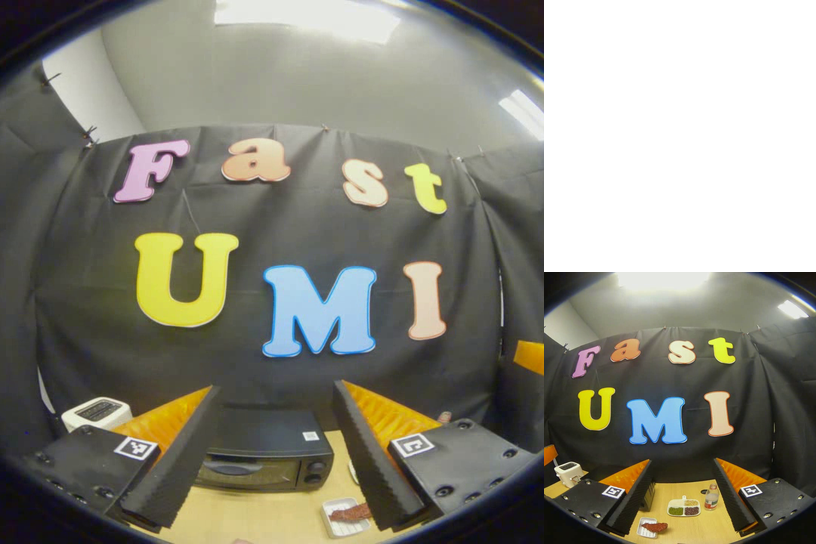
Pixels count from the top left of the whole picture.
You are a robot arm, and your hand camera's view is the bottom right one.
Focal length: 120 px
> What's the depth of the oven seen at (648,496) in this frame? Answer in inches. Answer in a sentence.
The range from the camera to the oven seen at (648,496) is 16.1 inches.
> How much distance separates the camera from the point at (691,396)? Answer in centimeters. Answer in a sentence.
The point at (691,396) has a depth from the camera of 68.2 centimeters.
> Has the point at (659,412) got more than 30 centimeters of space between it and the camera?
yes
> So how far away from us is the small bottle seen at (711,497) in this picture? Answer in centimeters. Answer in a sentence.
The distance between the lens and the small bottle seen at (711,497) is 34.9 centimeters.
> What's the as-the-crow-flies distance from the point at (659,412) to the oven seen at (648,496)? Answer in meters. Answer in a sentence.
The distance from the point at (659,412) to the oven seen at (648,496) is 0.525 meters.
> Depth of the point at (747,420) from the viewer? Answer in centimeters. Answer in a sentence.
The depth of the point at (747,420) is 65.5 centimeters.
